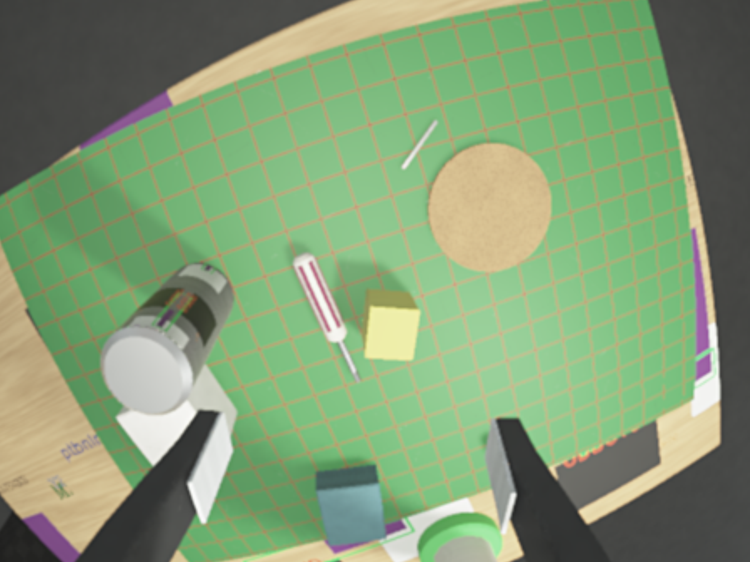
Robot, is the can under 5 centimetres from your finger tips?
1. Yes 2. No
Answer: 2.
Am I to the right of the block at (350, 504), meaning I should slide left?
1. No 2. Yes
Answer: 2.
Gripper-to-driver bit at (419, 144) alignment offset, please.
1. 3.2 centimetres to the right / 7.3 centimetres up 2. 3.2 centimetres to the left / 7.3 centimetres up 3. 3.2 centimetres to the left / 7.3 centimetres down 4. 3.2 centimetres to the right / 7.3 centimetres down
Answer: 1.
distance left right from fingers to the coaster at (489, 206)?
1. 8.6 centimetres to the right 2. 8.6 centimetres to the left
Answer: 1.
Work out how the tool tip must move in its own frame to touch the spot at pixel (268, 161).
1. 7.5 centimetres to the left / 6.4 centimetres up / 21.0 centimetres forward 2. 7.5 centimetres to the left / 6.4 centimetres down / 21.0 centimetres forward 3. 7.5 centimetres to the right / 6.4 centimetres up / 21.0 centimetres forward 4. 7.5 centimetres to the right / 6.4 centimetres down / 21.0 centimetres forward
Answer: 1.
